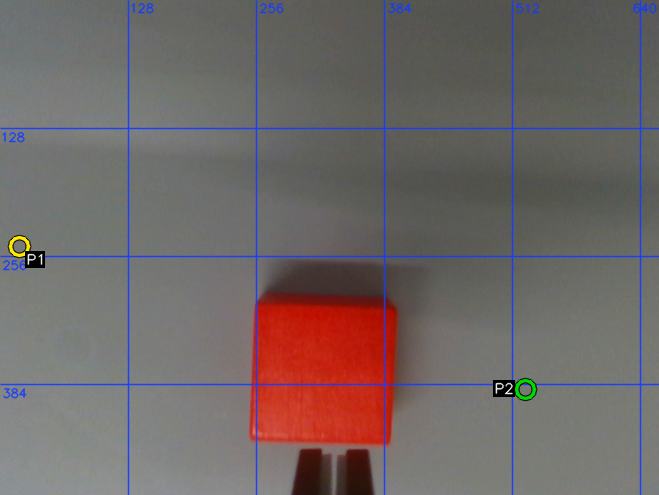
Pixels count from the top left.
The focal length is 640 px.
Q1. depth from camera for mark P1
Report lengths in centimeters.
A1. About 21.6 cm.

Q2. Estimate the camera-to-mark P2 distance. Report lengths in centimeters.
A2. About 22.0 cm.

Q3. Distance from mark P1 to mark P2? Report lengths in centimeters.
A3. About 17.6 cm.

